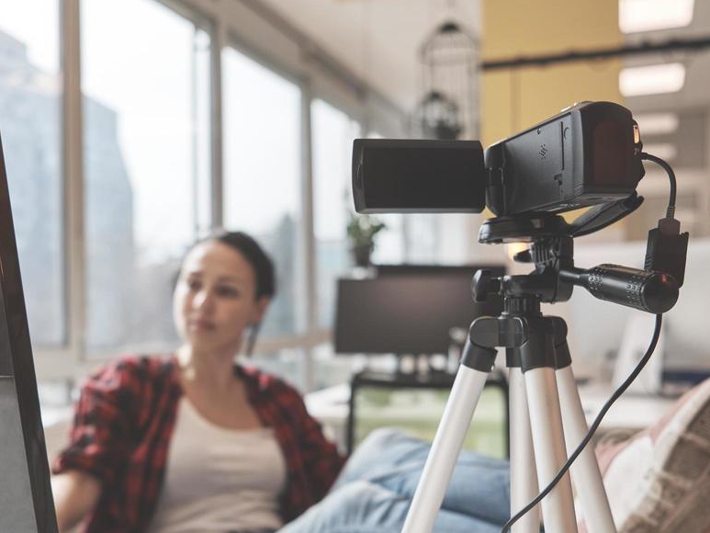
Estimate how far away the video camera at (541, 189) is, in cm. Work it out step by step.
Opposite edges: (353, 143), (684, 262)
Physical span ≈ 26.4 cm
Apparent span = √((684 − 353)² + (262 − 143)²) = 352 px
Focal length ≈ 840 px
Depth = focal length × physical span ÷ apparent span = 840 × 26.4 ÷ 352 = 63.0 cm
